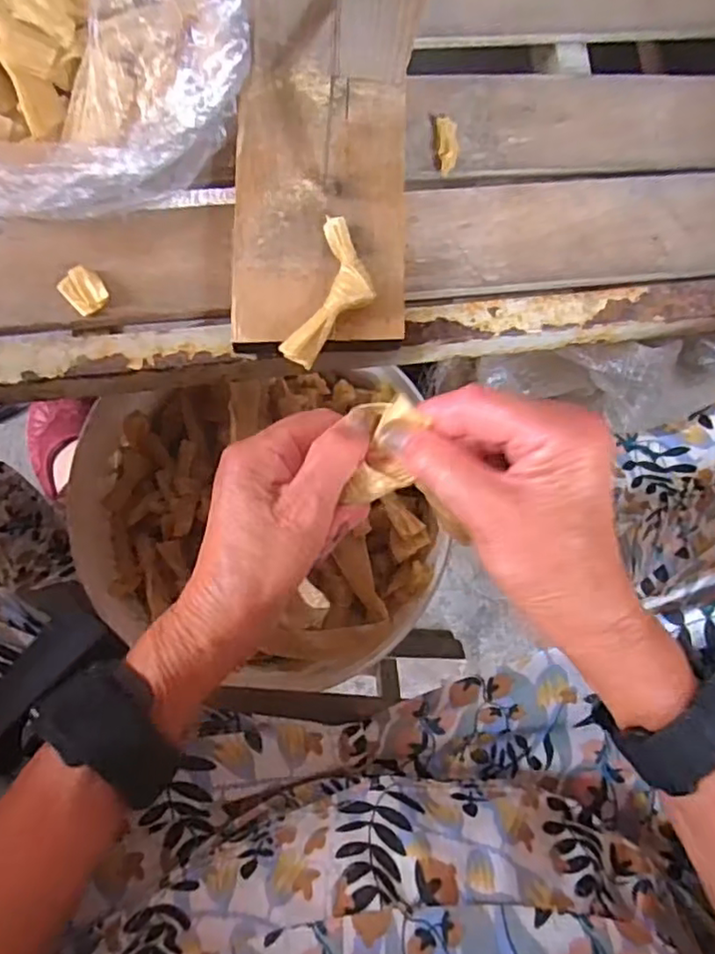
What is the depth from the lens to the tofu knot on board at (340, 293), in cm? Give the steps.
Edges: (344, 219), (292, 362)
Actual span parallel to the image plane ≈ 7.4 cm
Span in pixels = √((344 − 292)² + (362 − 219)²) = 152 px
Focal length ≈ 630 px
Distance = focal length × actual span / span in pixels = 630 × 7.4 / 152 = 30.7 cm
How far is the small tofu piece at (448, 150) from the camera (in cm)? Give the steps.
Edges: (445, 115), (446, 176)
Actual span parallel to the image plane ≈ 3.3 cm
Span in pixels = √((446 − 445)² + (176 − 115)²) = 61 px
Distance = focal length × actual span / span in pixels = 630 × 3.3 / 61 = 34.1 cm
